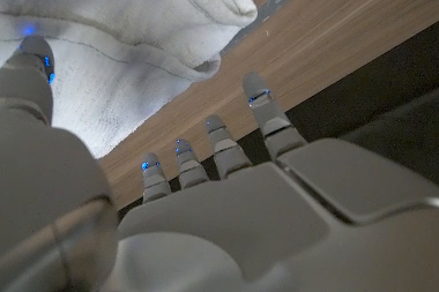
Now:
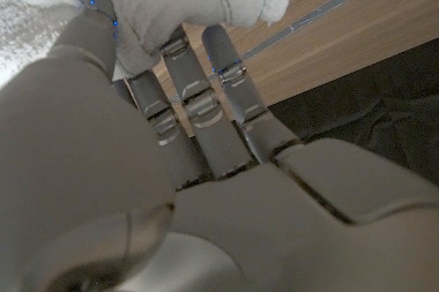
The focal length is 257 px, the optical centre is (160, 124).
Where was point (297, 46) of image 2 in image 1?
[195, 103]
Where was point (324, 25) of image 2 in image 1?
[212, 81]
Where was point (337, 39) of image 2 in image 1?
[233, 94]
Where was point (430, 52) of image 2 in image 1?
[322, 101]
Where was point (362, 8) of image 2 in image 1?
[241, 64]
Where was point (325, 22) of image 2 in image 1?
[211, 78]
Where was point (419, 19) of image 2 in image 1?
[300, 72]
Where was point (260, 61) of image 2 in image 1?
[164, 120]
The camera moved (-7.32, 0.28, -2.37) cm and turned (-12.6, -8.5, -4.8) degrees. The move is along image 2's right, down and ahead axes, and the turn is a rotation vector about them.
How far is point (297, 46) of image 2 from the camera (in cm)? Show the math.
Match in image 1: (195, 103)
Lens distortion: small, but non-square pixels can throw off triangulation
Depth by eye: about 30.6 cm
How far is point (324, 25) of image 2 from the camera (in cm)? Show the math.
Match in image 1: (212, 81)
Lens distortion: small, but non-square pixels can throw off triangulation
Depth by eye: about 27.4 cm
